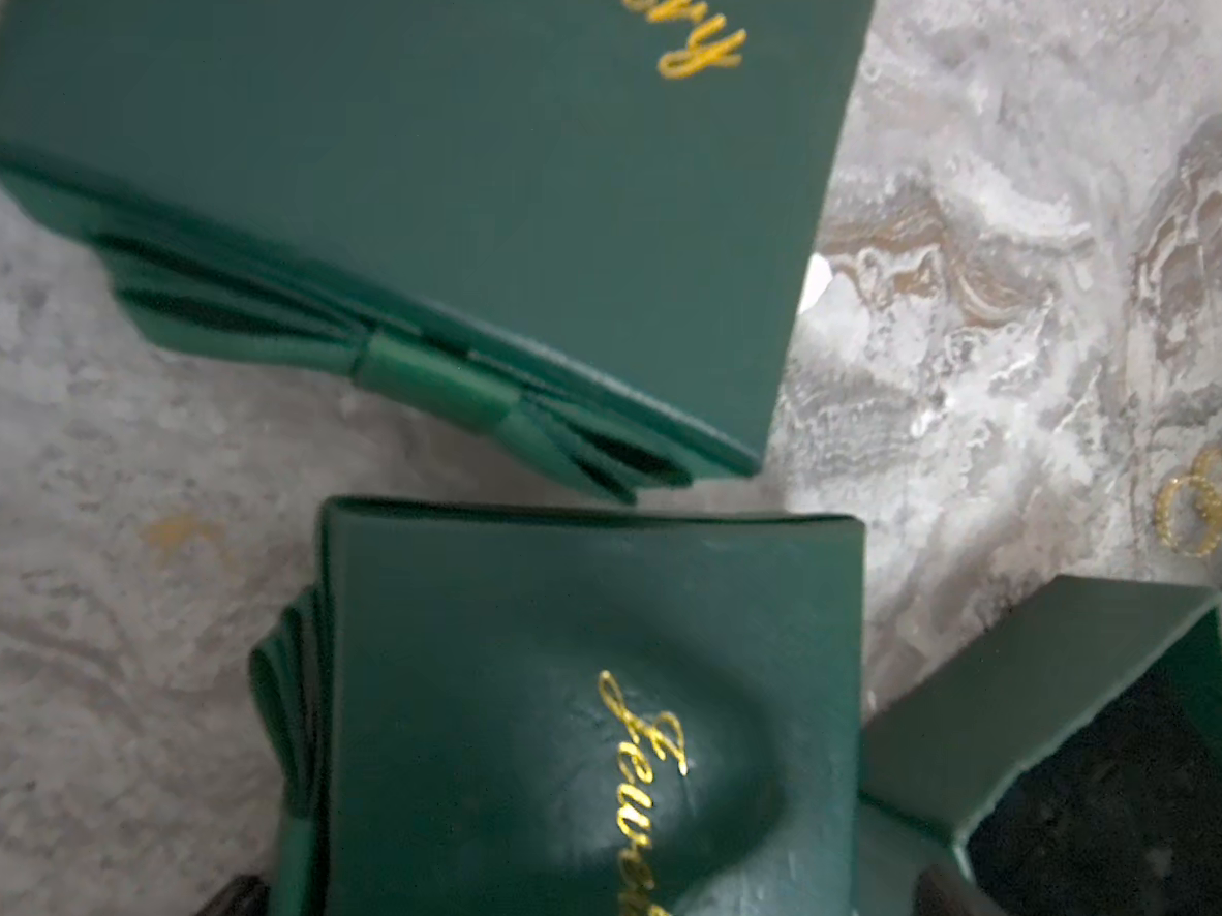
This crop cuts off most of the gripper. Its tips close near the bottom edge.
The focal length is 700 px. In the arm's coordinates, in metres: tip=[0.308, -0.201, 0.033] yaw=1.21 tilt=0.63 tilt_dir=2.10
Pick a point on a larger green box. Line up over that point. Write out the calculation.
Larger green box: at (428, 132)
Going straight down, the gripper lands at: (593, 900)
Error right in the image ≈ -0.026 m
Error up in the image ≈ 0.084 m
Image right, in the arm's axes = (cos(yaw), sin(yaw)) = (cos(1.21), sin(1.21)) = (0.353, 0.936)
Image up, in the arm's axes = (-sin(yaw), cos(yaw)) = (-0.936, 0.353)
Move = error right * image right + error up * image up = -0.026 * (0.353, 0.936) + 0.084 * (-0.936, 0.353) = (-0.088, 0.005) m
Target = tip + move = (0.308, -0.201) + (-0.088, 0.005) = (0.220, -0.196) m
Length of the move = sqrt((-0.088)^2 + 0.005^2) = 0.088 m
Already lined up (within 0.02 m)? 0.088 >= 0.02, so no
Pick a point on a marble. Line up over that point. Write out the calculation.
Marble: at (1221, 158)
Going straight down, the gripper lands at: (593, 900)
Error right in the image ≈ 0.192 m
Error up in the image ≈ 0.138 m
Image right, in the arm's axes = (cos(yaw), sin(yaw)) = (cos(1.21), sin(1.21)) = (0.353, 0.936)
Image up, in the arm's axes = (-sin(yaw), cos(yaw)) = (-0.936, 0.353)
Move = error right * image right + error up * image up = 0.192 * (0.353, 0.936) + 0.138 * (-0.936, 0.353) = (-0.061, 0.228) m
Target = tip + move = (0.308, -0.201) + (-0.061, 0.228) = (0.247, 0.027) m
Length of the move = sqrt((-0.061)^2 + 0.228^2) = 0.236 m
Already lined up (within 0.02 m)? 0.236 >= 0.02, so no
